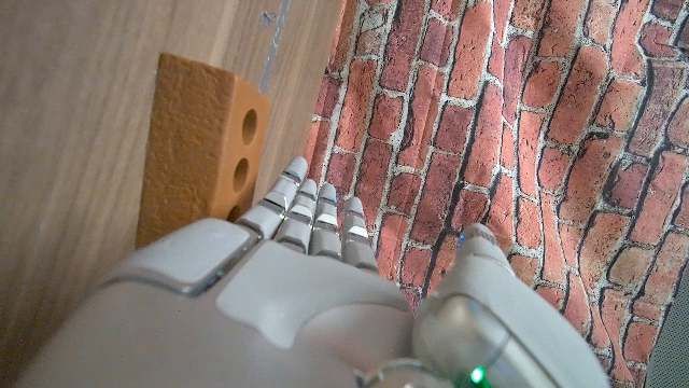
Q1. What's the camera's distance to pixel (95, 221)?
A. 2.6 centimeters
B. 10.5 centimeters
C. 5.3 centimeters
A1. B

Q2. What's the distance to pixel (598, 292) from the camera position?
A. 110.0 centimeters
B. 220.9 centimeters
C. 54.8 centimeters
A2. C

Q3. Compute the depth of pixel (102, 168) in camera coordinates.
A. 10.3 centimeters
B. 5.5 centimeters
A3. A

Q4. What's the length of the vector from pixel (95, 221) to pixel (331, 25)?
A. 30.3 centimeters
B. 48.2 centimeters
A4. B

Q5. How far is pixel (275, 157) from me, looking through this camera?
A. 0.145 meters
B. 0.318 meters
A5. B

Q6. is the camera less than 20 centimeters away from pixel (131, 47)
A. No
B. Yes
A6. B

